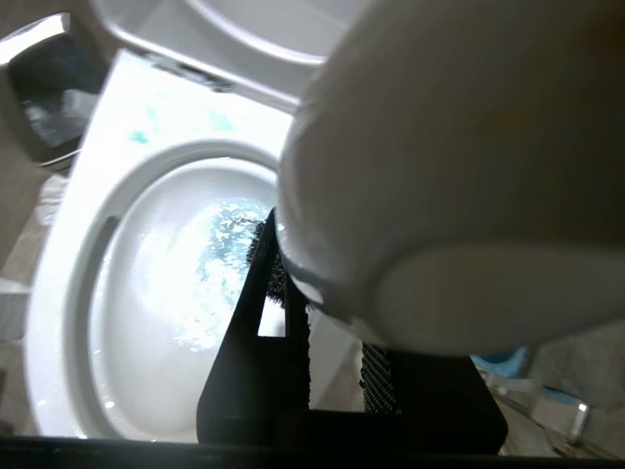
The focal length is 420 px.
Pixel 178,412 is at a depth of 0.547 m.
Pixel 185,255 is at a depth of 0.622 m.
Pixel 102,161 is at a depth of 0.479 m.
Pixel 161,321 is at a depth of 0.594 m.
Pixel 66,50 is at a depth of 0.658 m.
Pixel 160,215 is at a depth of 0.573 m.
